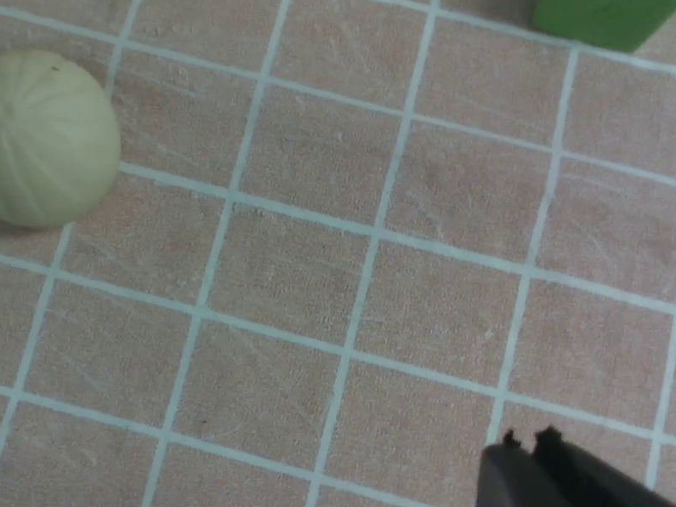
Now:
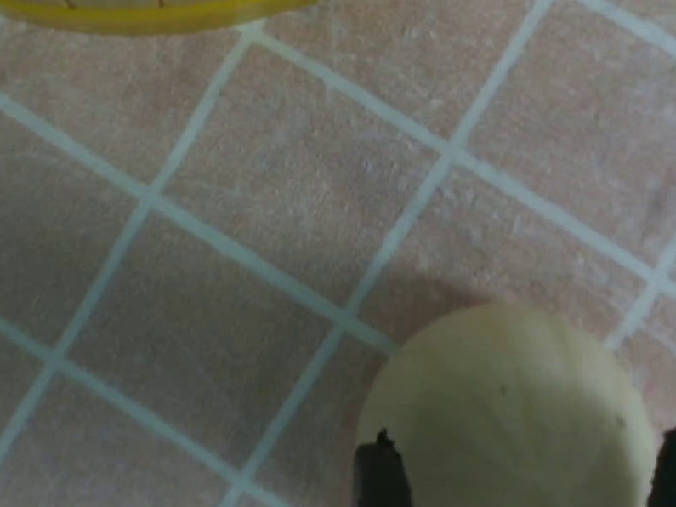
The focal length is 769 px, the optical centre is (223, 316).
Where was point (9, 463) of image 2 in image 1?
out of view
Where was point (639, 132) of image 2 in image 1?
out of view
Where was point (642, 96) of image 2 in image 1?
out of view
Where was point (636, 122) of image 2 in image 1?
out of view
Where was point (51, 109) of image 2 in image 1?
out of view
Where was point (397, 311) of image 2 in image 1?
out of view
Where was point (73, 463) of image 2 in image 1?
out of view
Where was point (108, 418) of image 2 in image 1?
out of view
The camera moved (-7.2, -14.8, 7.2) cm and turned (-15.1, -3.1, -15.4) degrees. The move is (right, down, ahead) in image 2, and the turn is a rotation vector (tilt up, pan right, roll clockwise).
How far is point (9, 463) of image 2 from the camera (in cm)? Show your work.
Match in image 1: out of view, so can't triangulate
Depth by eye: about 17.0 cm
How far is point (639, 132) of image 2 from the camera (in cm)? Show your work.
Match in image 1: out of view, so can't triangulate
Depth by eye: about 15.8 cm
